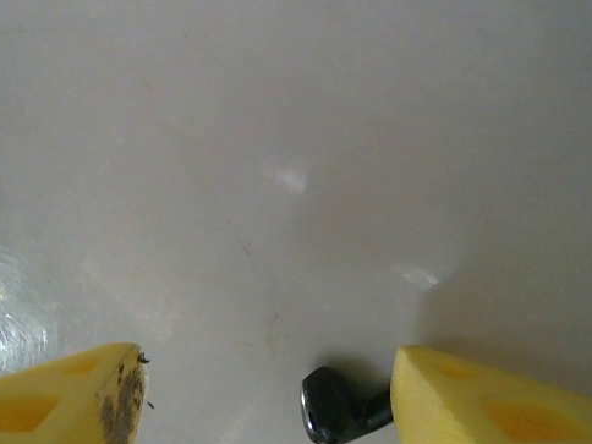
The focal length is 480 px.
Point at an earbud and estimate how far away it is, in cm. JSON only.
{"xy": [338, 417], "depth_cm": 10.7}
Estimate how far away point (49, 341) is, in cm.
18.6
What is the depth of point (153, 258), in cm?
13.3
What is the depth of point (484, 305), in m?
0.087
